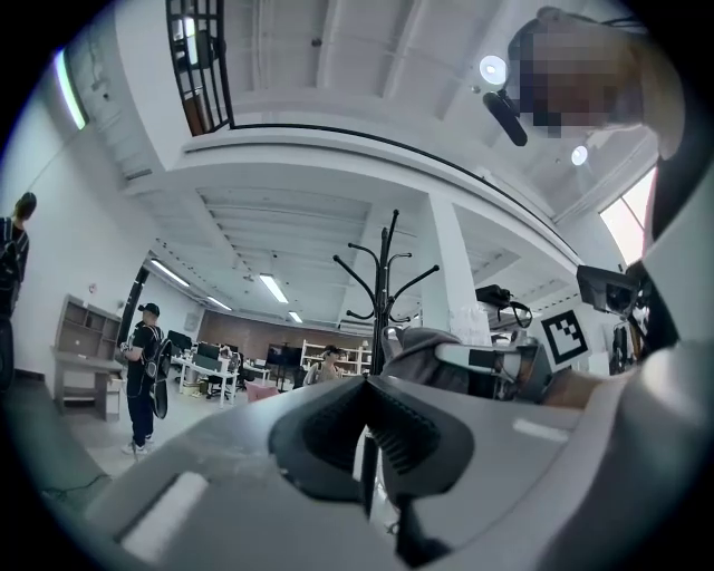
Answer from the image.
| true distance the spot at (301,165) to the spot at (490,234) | 1.67 m |
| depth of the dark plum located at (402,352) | dark plum not visible |
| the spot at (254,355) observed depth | 4.03 m |
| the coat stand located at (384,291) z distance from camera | 0.57 m |
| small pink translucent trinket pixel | can't see any small pink translucent trinket |
